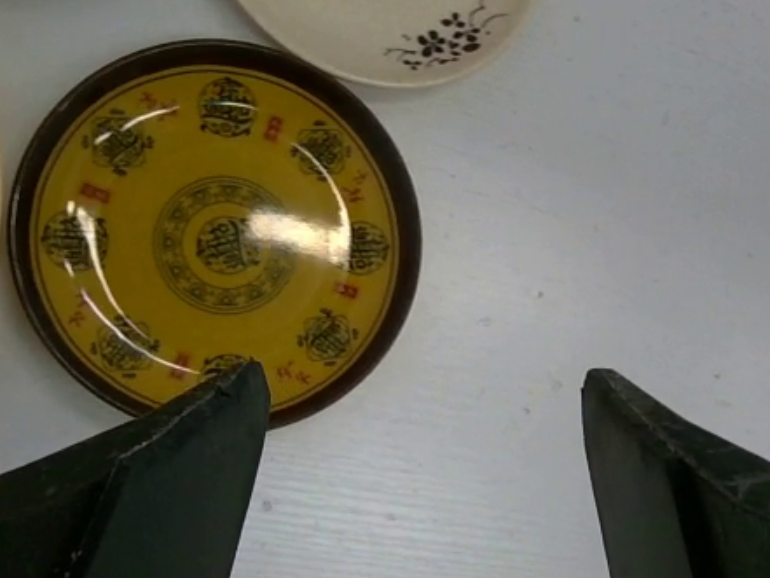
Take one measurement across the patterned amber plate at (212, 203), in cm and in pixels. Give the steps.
Real size ≈ 15.0 cm
Opposite edges: (11, 212), (420, 248)
Size in the image = √((420 - 11)² + (248 - 212)²) = 411 px
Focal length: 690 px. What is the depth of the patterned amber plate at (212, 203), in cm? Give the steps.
Distance = focal length × real size / size in the image = 690 × 15.0 / 411 = 25.2 cm
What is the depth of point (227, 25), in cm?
27.5
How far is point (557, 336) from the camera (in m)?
0.33
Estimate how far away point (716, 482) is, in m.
0.08
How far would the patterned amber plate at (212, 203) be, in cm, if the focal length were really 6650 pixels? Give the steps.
Distance = focal length × real size / size in the image = 6650 × 15.0 / 411 = 242.7 cm
